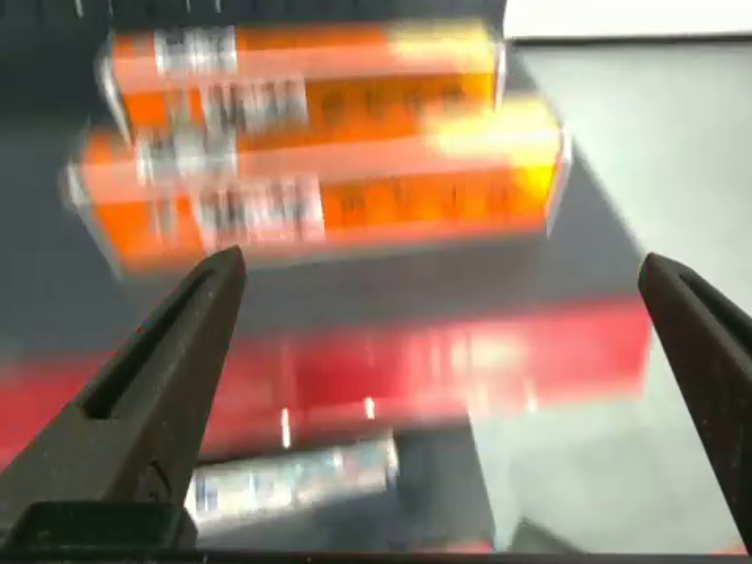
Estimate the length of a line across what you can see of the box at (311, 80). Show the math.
Actual span ~ 19.2 cm
Edges: (101, 86), (502, 76)
Apparent span = sqrt((502 - 101)**2 + (86 - 76)**2) = 401 px
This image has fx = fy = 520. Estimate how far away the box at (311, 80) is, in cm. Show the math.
Depth = focal length * actual span / apparent span = 520 * 19.2 / 401 = 24.9 cm
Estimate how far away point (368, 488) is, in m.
0.59
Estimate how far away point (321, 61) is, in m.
0.25
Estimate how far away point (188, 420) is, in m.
0.09
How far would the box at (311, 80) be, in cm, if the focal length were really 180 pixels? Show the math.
Depth = focal length * actual span / apparent span = 180 * 19.2 / 401 = 8.6 cm
